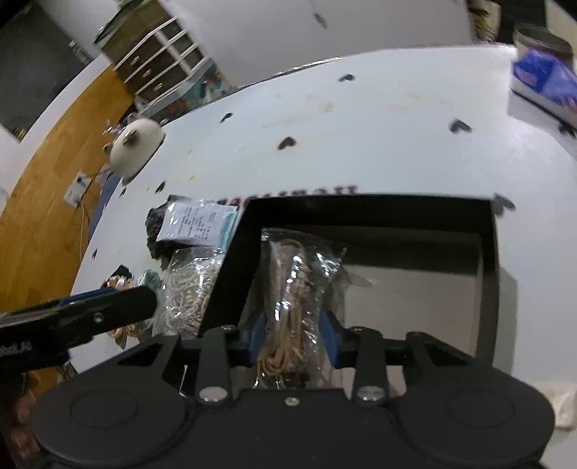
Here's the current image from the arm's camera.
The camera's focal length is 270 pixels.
Give the depth of the surface at (478, 224) relative to the camera.
around 16.1 centimetres
If I'm looking through this camera, how far away is the surface at (153, 115)?
around 100.3 centimetres
does the surface at (473, 199) sit further than 30 centimetres away from the lens
Return a boolean.
false
How far does the camera sit from the surface at (329, 182)?
around 29.0 centimetres
